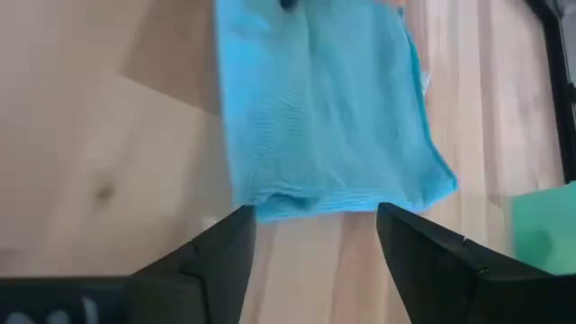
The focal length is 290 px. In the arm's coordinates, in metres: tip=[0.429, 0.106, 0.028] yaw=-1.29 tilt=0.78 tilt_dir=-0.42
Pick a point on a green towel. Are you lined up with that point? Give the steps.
Green towel: pixel (543, 208)
Going straight down, the gripper lands at: (267, 215)
Error right in the picture ~ 0.294 m
Error up in the picture ~ 0.013 m
Picture right, in the arm's axes = (cos(yaw), sin(yaw)) = (cos(-1.29), sin(-1.29)) = (0.277, -0.961)
Picture up, in the arm's axes = (-sin(yaw), cos(yaw)) = (0.961, 0.277)
Move = error right * picture right + error up * picture up = 0.294 * (0.277, -0.961) + 0.013 * (0.961, 0.277) = (0.094, -0.279) m
Target = tip + move = (0.429, 0.106) + (0.094, -0.279) = (0.523, -0.173) m
Length of the move = sqrt(0.094**2 + (-0.279)**2) = 0.294 m
Lined up (within 0.02 m)? 0.294 >= 0.02, so no
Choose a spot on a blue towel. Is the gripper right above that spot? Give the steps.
Blue towel: pixel (333, 152)
Going straight down, the gripper lands at: (267, 215)
Error right in the picture ~ 0.038 m
Error up in the picture ~ 0.036 m
Picture right, in the arm's axes = (cos(yaw), sin(yaw)) = (cos(-1.29), sin(-1.29)) = (0.277, -0.961)
Picture up, in the arm's axes = (-sin(yaw), cos(yaw)) = (0.961, 0.277)
Move = error right * picture right + error up * picture up = 0.038 * (0.277, -0.961) + 0.036 * (0.961, 0.277) = (0.045, -0.027) m
Target = tip + move = (0.429, 0.106) + (0.045, -0.027) = (0.474, 0.079) m
Length of the move = sqrt(0.045**2 + (-0.027)**2) = 0.052 m
Lined up (within 0.02 m)? 0.052 >= 0.02, so no
